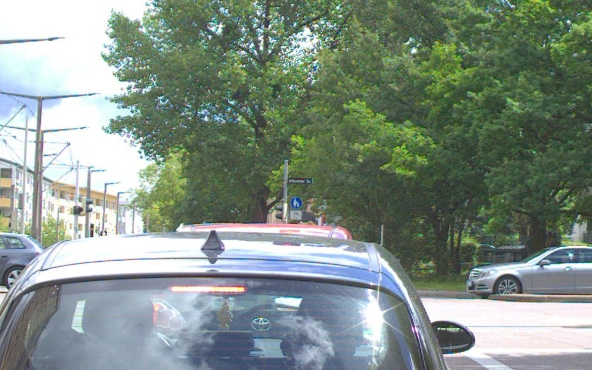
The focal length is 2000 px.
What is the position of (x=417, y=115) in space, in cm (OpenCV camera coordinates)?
(428, -243, 7041)

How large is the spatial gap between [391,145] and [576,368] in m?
44.9

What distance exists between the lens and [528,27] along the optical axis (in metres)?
61.8

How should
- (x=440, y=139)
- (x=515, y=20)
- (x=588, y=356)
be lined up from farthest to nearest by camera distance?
(x=440, y=139) > (x=515, y=20) > (x=588, y=356)

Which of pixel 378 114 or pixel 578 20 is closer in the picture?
pixel 578 20

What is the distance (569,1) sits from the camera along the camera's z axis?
62.3 metres

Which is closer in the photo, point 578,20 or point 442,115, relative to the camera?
point 578,20

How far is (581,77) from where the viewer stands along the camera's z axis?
6018 centimetres

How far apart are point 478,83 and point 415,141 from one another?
2886 mm

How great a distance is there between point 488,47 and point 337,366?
62001 millimetres

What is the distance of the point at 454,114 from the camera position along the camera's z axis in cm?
6633

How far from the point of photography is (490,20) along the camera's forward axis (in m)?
60.1

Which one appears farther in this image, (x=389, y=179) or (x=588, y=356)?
(x=389, y=179)

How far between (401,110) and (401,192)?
2849 millimetres

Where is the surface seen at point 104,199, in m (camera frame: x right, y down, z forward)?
(-6.34, 0.48, 66.45)

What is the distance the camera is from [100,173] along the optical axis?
219 feet

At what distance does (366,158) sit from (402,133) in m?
3.68

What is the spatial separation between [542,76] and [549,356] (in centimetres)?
3540

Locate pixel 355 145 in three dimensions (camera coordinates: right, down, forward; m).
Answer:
(2.02, -1.33, 68.50)

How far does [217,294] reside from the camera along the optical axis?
5520mm

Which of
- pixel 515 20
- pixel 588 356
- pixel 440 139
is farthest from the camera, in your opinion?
pixel 440 139

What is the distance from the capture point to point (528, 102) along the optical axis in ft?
183

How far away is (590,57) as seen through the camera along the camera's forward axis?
184 ft
